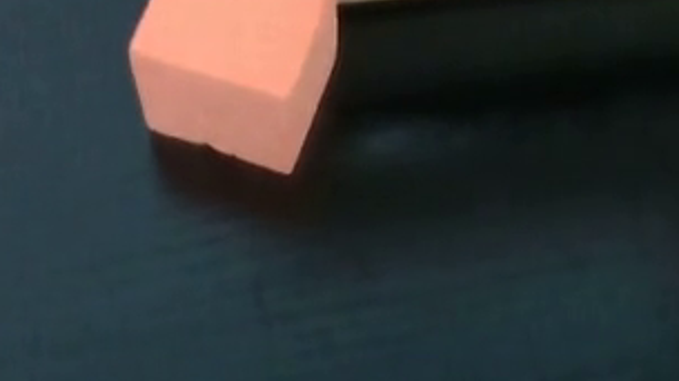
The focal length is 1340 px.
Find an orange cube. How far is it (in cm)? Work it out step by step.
Location: (237, 36)
Opposite edges: (141, 17), (327, 78)
Size in the image = sqrt((327 - 141)^2 + (78 - 17)^2) = 196 px
Real size ≈ 4.6 cm
Distance = focal length * real size / size in the image = 1340 * 4.6 / 196 = 31.4 cm
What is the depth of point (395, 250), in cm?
33.4
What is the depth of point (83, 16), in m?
0.347
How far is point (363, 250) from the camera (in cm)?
33.2
